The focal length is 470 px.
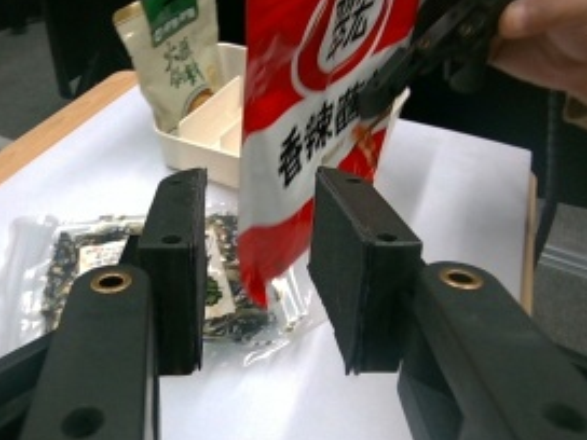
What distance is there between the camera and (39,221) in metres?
0.416

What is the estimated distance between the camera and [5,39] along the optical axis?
2284mm

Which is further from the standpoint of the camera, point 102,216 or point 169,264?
point 102,216

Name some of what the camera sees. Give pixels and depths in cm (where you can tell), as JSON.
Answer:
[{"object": "bag", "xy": [314, 111]}, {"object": "white divided box", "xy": [206, 132], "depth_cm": 50.8}]

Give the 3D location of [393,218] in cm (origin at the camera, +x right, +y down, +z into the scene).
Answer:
(1.8, 0.0, 9.1)

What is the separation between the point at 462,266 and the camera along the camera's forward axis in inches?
3.28

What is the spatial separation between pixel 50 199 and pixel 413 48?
37.0 centimetres

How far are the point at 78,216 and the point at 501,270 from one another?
15.62 inches

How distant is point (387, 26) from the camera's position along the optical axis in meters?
0.258

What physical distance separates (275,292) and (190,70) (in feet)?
0.875

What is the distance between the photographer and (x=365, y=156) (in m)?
0.305

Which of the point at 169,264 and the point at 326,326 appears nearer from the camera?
the point at 169,264

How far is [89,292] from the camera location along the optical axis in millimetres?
69

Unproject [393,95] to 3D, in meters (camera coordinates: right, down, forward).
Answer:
(0.057, -0.072, 0.283)

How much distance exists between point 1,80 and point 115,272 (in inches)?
93.06

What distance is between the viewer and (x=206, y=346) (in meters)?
0.347

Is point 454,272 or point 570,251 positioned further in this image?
point 570,251

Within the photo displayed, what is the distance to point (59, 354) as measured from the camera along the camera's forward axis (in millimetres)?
57
